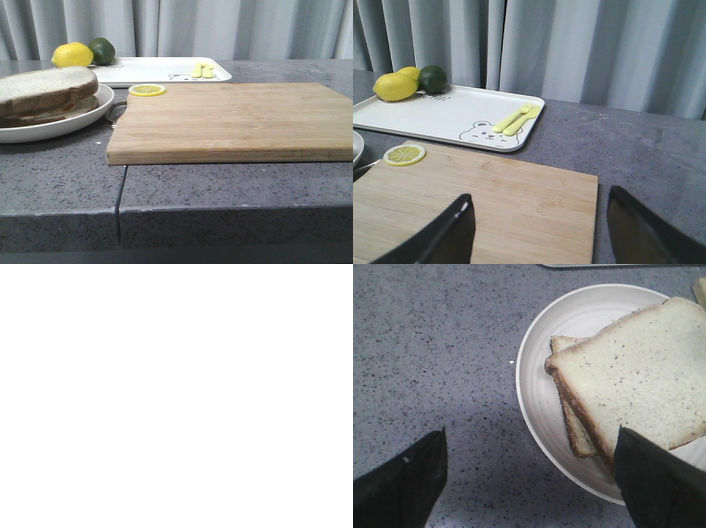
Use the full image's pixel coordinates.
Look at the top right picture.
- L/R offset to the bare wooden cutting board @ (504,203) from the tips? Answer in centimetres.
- Best guess: 5 centimetres left.
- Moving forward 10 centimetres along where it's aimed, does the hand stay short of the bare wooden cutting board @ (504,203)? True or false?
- true
